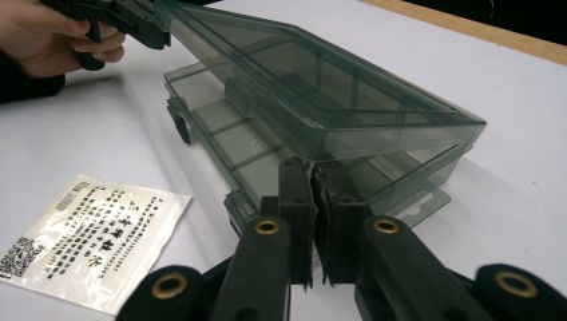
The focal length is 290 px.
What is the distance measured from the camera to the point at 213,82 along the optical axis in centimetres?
27.1

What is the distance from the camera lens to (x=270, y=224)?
0.07 meters

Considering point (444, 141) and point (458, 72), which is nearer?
point (444, 141)

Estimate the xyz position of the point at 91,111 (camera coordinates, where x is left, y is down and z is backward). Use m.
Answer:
(0.191, -0.049, -0.288)

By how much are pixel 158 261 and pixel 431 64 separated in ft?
1.02

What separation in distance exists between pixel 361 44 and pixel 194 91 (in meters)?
0.21

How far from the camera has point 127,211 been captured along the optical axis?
190mm

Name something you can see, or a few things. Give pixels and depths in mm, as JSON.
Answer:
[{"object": "packet", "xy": [94, 237], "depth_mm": 178}, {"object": "raised lid", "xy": [320, 86], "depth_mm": 267}]

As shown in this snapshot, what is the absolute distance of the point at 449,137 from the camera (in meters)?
0.14

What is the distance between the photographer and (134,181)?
21.4 centimetres

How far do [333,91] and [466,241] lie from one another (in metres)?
0.15

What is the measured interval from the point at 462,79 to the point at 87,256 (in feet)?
1.10

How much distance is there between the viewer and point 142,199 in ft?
0.65

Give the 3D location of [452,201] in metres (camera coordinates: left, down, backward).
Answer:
(-0.107, 0.026, -0.183)

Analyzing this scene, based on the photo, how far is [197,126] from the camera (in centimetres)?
20.8

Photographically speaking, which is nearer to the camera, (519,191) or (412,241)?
(412,241)

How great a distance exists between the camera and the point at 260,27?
25.1 cm
